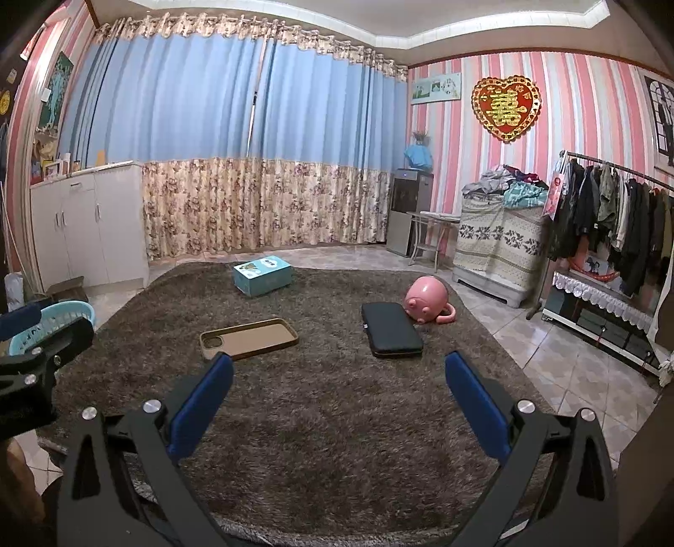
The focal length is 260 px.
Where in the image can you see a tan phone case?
(249, 339)

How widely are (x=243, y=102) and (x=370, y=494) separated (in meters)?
2.71

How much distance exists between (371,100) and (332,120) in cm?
61.9

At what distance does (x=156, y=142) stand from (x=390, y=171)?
103.52 inches

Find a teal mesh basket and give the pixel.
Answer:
[51,321]

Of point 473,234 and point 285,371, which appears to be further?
point 473,234

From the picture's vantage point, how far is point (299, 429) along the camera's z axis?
232mm

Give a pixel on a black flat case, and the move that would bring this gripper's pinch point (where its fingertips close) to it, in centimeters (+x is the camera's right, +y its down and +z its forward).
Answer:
(392,330), offset (8.8, 5.1, 28.1)

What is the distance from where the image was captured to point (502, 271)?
181.6 centimetres

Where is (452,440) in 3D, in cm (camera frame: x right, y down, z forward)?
(12.4, 17.7, 22.0)

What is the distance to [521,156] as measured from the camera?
1.83m

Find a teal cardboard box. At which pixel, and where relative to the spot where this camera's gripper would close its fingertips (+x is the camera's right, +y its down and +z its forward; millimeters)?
(262,275), offset (-152, -40, 381)

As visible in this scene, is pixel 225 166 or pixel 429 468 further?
pixel 225 166

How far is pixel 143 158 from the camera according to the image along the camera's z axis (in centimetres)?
161.5

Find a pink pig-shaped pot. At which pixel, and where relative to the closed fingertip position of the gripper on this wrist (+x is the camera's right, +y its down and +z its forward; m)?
(428,303), offset (0.164, 0.011, 0.323)

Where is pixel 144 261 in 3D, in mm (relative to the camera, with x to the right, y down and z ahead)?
(-1473, -117, 1586)

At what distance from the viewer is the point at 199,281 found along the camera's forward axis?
0.54m

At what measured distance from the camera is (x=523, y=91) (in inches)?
61.54

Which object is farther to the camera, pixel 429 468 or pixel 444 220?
pixel 444 220

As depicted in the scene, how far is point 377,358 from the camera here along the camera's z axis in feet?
1.19

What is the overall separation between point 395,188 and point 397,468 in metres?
3.12

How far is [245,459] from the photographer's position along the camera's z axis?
187 millimetres
